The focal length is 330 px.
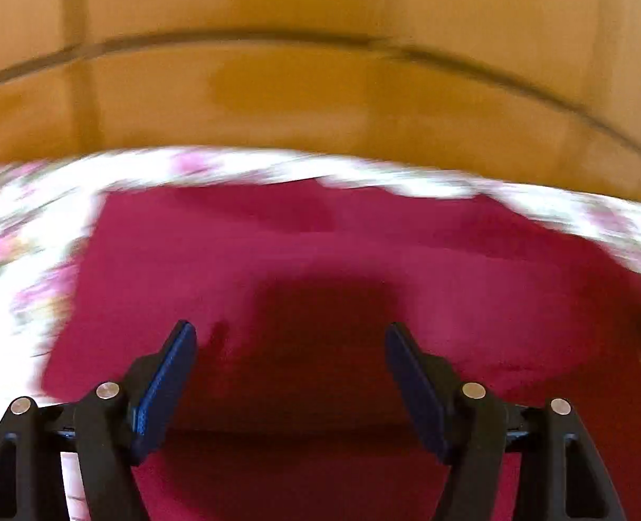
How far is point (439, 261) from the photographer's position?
217mm

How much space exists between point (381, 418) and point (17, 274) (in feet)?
0.90

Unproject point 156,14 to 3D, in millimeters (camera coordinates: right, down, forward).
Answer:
(-181, -281, 254)

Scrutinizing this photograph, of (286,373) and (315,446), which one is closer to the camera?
(315,446)

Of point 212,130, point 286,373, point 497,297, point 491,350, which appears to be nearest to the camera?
point 286,373

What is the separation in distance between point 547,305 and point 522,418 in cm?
17.8

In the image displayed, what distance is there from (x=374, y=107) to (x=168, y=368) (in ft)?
1.22

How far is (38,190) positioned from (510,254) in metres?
0.47

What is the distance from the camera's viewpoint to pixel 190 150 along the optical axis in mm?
348

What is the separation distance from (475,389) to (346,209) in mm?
183

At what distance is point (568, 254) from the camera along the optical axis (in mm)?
242

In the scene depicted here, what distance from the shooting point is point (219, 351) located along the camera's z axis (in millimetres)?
155

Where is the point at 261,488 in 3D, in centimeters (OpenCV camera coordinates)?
(-2.3, 9.9, 11.3)

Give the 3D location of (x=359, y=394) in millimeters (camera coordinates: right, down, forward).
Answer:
(20, 66, 151)

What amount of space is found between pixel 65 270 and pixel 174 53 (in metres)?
0.28

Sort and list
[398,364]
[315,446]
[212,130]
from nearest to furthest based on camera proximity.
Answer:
[398,364], [315,446], [212,130]

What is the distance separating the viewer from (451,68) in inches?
12.89

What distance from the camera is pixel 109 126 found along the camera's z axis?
343mm

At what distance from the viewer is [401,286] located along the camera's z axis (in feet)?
0.65

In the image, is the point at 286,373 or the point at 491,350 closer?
the point at 286,373

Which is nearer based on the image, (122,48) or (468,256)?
(468,256)

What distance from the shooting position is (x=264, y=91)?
1.117 feet

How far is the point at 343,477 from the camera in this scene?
121 mm
